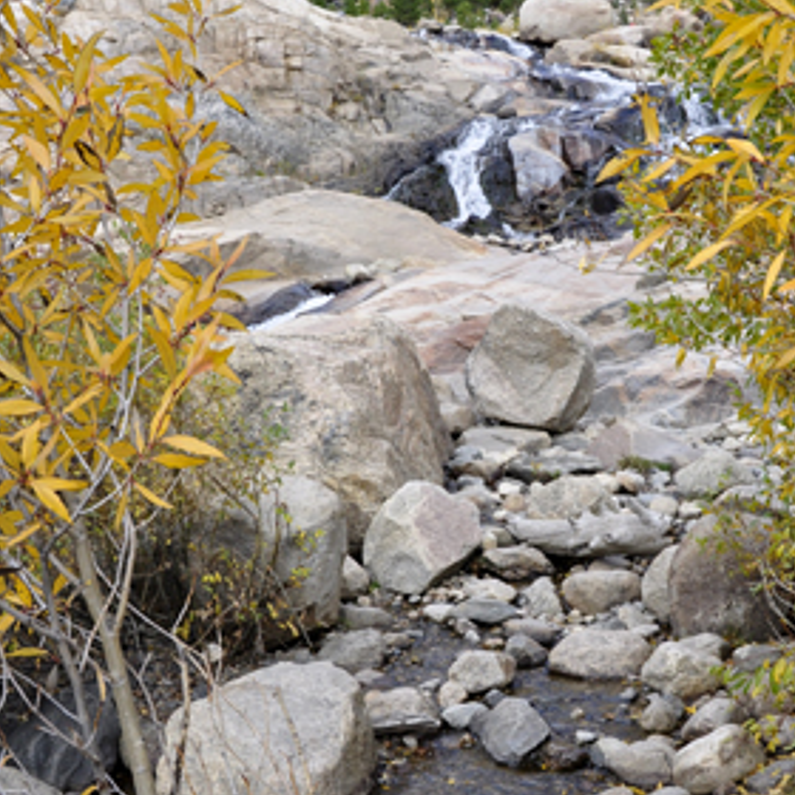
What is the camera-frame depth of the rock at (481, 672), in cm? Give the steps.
Opposite edges: (447, 671), (515, 671)
Actual size across the line of sight ≈ 38.1 cm
Size in the image = 515 − 447 = 68 px
Focal length ≈ 1160 px
Distance from the camera = focal length × actual size ÷ size in the image = 1160 × 38.1 ÷ 68 = 649.9 cm
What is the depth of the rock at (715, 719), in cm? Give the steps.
Opposite edges: (679, 732), (744, 709)
Actual size across the line of sight ≈ 33.7 cm
Size in the image = √((744 − 679)² + (732 − 709)²) = 69 px
Distance from the camera = focal length × actual size ÷ size in the image = 1160 × 33.7 ÷ 69 = 566.6 cm
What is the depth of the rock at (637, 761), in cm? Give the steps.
Opposite edges: (590, 755), (675, 752)
Actual size across the line of sight ≈ 40.2 cm
Size in the image = √((675 − 590)² + (755 − 752)²) = 85 px
Distance from the camera = focal length × actual size ÷ size in the image = 1160 × 40.2 ÷ 85 = 548.6 cm
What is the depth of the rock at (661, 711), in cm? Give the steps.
Opposite edges: (639, 714), (685, 714)
Actual size across the line of sight ≈ 23.2 cm
Size in the image = 685 − 639 = 46 px
Distance from the camera = focal length × actual size ÷ size in the image = 1160 × 23.2 ÷ 46 = 585.0 cm
